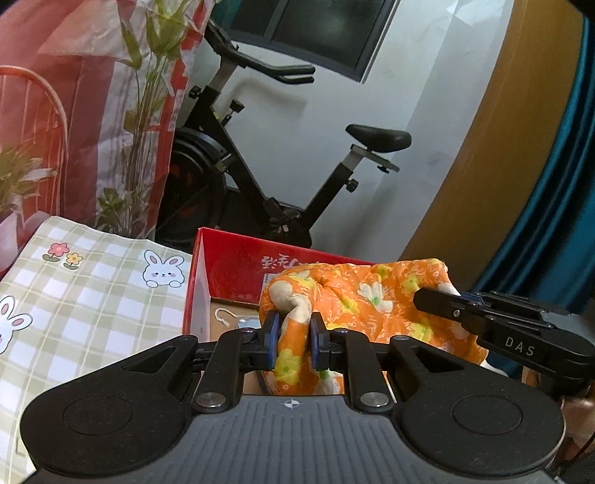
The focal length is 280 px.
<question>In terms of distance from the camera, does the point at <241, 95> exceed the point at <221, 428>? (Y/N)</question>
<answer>Y</answer>
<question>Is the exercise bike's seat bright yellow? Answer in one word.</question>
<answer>No</answer>
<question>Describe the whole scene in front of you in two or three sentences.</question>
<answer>My black gripper is at a bundle of orange flowered cloth over an open red box, and another black gripper is at the right side of the cloth. A checked cover with cartoon rabbits and flowers lies to the left. Behind are an exercise bike, a curtain-like sheet printed with plants, a pale wall and a blue-green curtain.</answer>
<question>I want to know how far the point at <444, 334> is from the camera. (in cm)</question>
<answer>Approximately 18 cm.</answer>
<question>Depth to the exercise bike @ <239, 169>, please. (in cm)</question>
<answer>Somewhere near 103 cm.</answer>
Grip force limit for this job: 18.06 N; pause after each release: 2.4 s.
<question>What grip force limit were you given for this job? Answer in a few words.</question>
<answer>18.06 N</answer>
